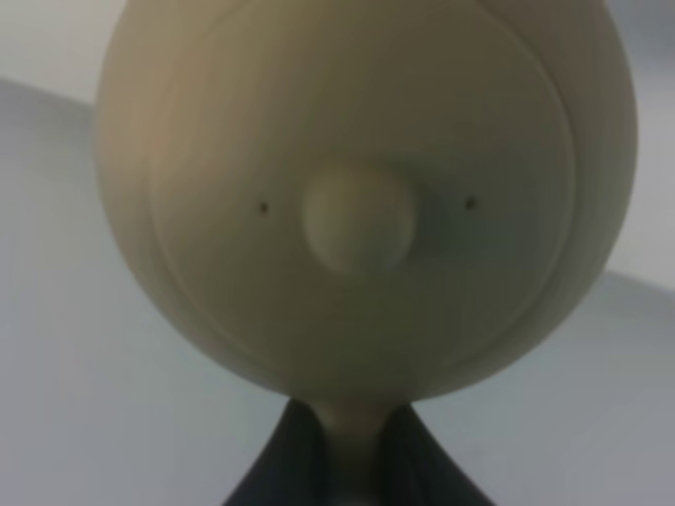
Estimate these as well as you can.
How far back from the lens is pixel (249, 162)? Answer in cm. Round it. 9 centimetres.
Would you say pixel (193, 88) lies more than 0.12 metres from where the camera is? No.
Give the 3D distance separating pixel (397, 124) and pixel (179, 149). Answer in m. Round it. 0.03 metres.
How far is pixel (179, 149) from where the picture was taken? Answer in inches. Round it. 3 inches.
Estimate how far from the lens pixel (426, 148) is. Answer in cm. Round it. 8 centimetres.
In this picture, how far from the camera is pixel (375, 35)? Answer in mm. 80 millimetres.
